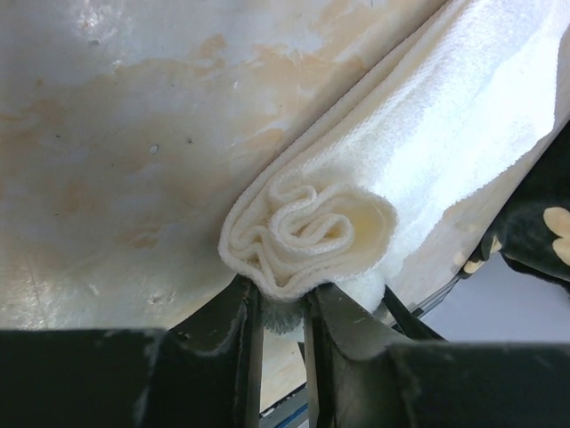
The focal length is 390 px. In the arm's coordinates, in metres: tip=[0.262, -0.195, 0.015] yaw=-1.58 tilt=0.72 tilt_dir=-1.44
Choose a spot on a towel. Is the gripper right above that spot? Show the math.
Towel: pixel (443, 115)
Spot straight below the gripper: (264, 246)
Error right in the picture ≈ 0.075 m
Error up in the picture ≈ 0.040 m
Picture right, in the arm's axes = (cos(yaw), sin(yaw)) = (cos(-1.58), sin(-1.58)) = (-0.009, -1.000)
Picture up, in the arm's axes = (-sin(yaw), cos(yaw)) = (1.000, -0.009)
Move = error right × picture right + error up × picture up = 0.075 × (-0.009, -1.000) + 0.040 × (1.000, -0.009) = (0.039, -0.075) m
Goal = tip + move = (0.262, -0.195) + (0.039, -0.075) = (0.301, -0.270) m
Length of the move = √(0.039² + (-0.075)²) = 0.085 m
Lined up (within 0.02 m)? 0.085 ≥ 0.02, so no
